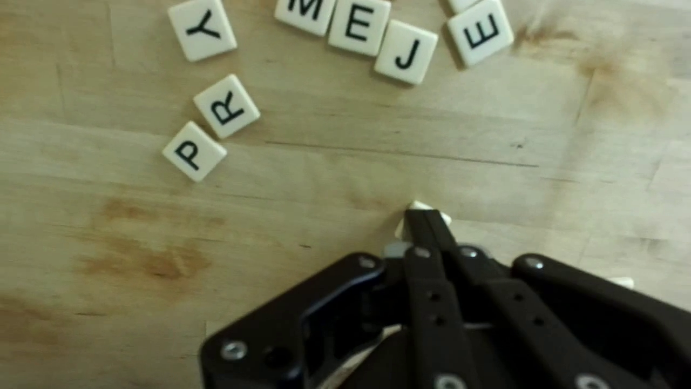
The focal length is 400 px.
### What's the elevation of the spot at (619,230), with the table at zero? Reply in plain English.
Its height is 0.000 m.

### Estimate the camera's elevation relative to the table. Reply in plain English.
It's 0.158 m up.

